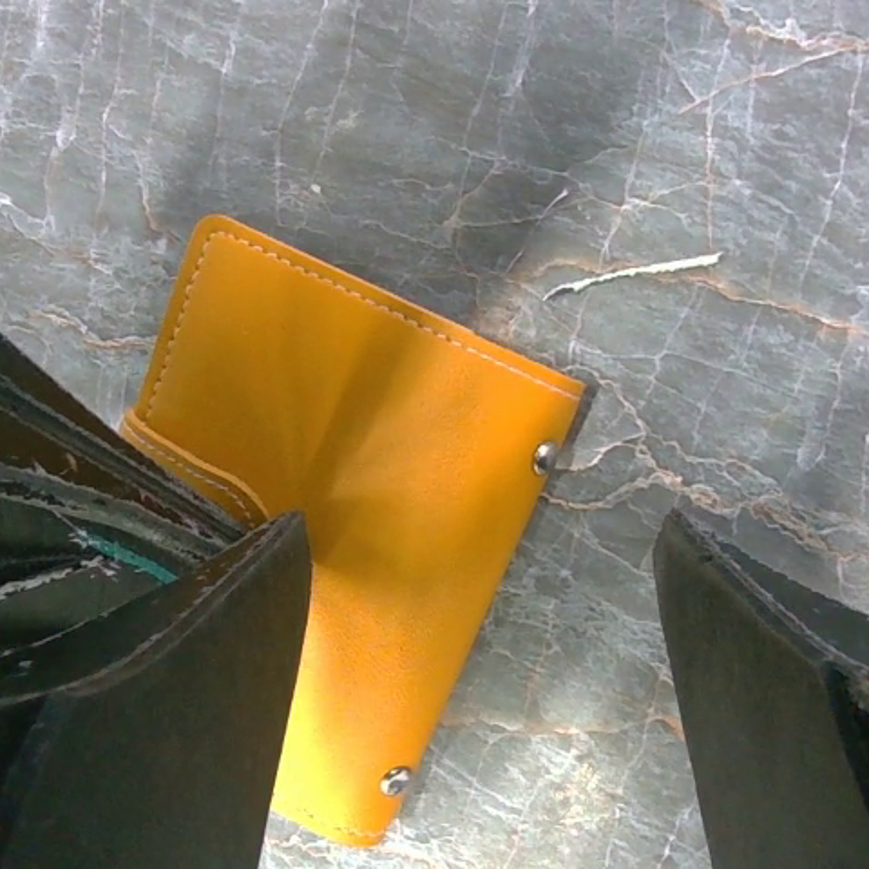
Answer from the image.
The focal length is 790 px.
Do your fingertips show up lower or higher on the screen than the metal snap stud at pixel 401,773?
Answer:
higher
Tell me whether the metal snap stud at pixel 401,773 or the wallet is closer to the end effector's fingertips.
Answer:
the wallet
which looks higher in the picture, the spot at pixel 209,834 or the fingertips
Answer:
the fingertips
